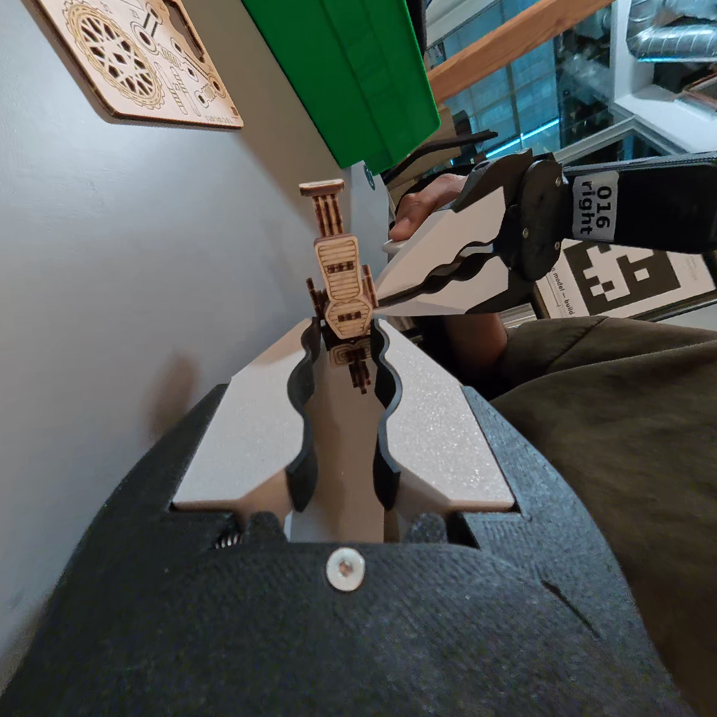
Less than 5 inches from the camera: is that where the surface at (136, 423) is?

yes

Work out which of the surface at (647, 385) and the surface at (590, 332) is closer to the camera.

Going with the surface at (647, 385).

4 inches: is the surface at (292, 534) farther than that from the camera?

yes

